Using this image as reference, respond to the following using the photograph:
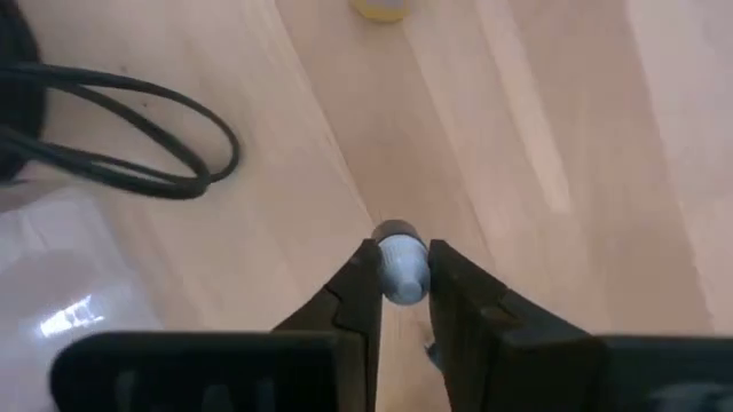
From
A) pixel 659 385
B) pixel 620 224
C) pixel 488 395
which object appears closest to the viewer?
pixel 659 385

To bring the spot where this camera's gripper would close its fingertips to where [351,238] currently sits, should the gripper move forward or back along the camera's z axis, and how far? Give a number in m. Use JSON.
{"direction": "forward", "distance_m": 0.072}

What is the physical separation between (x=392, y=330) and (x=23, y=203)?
191 millimetres

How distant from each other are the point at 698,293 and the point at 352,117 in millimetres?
195

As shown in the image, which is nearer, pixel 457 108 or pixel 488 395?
pixel 488 395

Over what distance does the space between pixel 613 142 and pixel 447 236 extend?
9.0cm

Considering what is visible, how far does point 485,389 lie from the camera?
63mm

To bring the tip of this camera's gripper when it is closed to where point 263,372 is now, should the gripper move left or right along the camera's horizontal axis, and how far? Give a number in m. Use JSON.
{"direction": "left", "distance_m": 0.020}

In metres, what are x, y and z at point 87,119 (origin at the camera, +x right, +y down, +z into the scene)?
(-0.129, -0.040, 0.170)

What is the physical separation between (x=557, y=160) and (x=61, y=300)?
25.8 centimetres

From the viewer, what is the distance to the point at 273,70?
167 millimetres

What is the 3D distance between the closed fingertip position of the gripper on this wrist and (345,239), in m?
0.075

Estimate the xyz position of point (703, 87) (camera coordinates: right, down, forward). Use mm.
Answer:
(154, -54, 168)

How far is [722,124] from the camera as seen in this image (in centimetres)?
17.1

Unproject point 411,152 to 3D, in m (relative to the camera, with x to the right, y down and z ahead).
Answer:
(0.022, -0.025, 0.174)

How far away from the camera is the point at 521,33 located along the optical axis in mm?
165

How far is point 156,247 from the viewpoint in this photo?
18.3cm

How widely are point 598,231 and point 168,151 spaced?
21.0 cm

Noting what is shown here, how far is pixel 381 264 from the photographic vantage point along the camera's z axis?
0.330 ft

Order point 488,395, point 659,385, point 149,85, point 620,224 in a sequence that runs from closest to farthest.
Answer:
point 659,385 < point 488,395 < point 149,85 < point 620,224

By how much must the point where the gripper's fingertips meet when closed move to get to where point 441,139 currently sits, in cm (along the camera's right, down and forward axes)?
(2.5, -5.0, 6.4)

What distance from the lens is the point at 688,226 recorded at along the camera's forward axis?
181 millimetres

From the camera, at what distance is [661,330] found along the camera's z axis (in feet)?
0.619

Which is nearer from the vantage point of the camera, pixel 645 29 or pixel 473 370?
pixel 473 370

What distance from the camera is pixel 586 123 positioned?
0.566ft

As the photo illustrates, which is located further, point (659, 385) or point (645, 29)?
point (645, 29)
